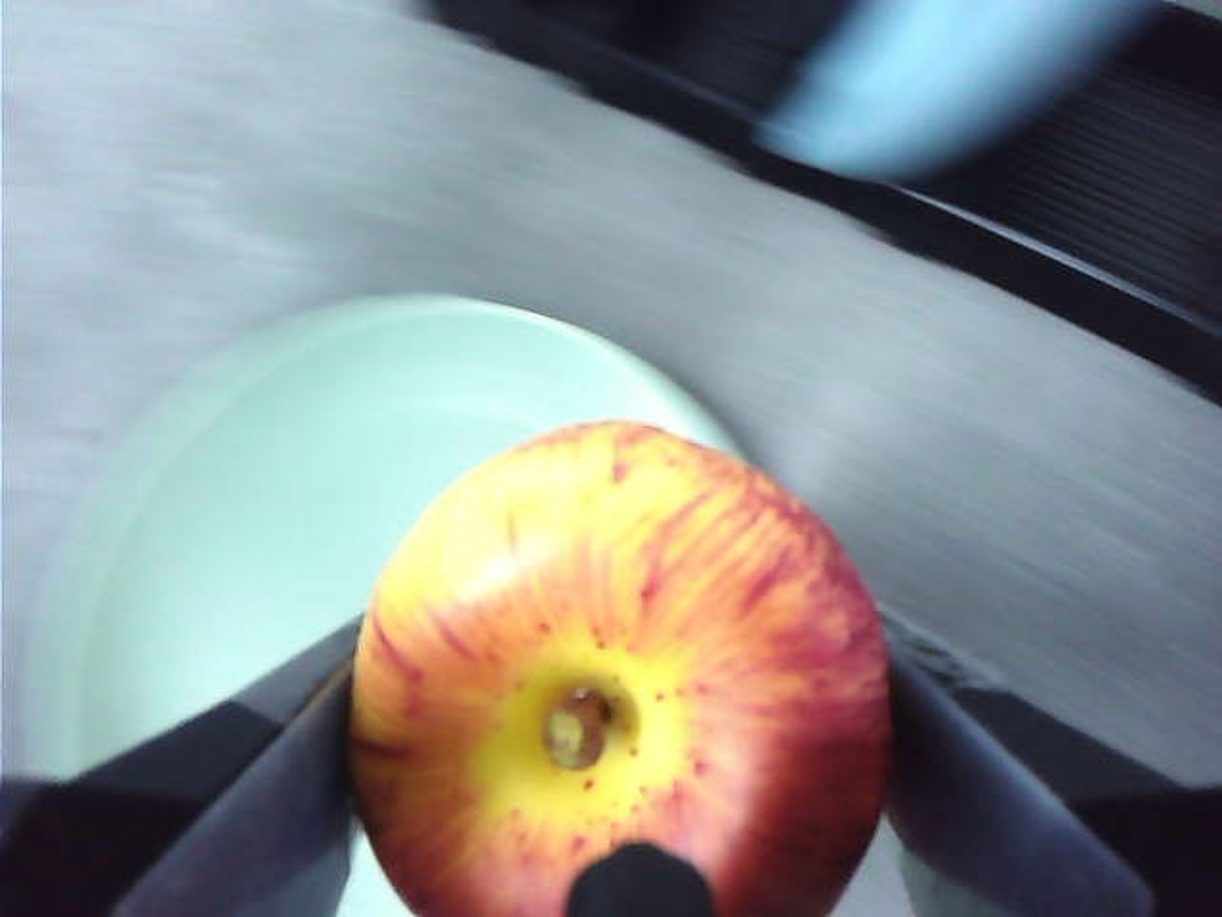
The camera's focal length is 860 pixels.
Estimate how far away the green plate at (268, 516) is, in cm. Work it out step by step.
Actual span: about 19.9 cm
Edges: (37, 618), (602, 339)
Span in pixels = sqrt((602 - 37)^2 + (618 - 339)^2) = 630 px
Depth = focal length * actual span / span in pixels = 860 * 19.9 / 630 = 27.2 cm
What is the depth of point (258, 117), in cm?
33.9
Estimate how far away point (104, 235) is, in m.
0.327
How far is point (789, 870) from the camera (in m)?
0.088
